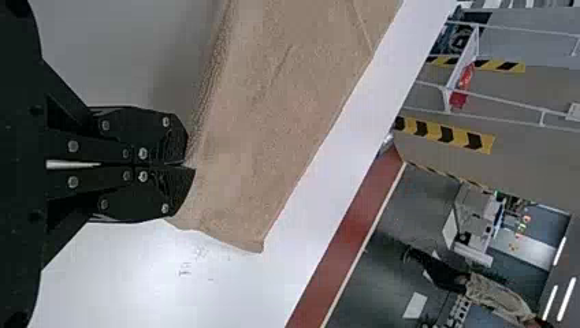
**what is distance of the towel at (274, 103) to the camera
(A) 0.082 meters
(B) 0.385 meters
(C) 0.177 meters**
(B)

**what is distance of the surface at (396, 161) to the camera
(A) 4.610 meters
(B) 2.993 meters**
(B)

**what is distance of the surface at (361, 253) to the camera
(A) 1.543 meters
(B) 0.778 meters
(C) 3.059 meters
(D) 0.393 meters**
(C)

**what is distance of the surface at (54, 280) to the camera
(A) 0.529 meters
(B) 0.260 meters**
(B)

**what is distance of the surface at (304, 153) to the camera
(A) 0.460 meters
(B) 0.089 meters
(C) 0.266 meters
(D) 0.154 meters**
(A)

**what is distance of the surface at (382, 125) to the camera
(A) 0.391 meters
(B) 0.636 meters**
(B)

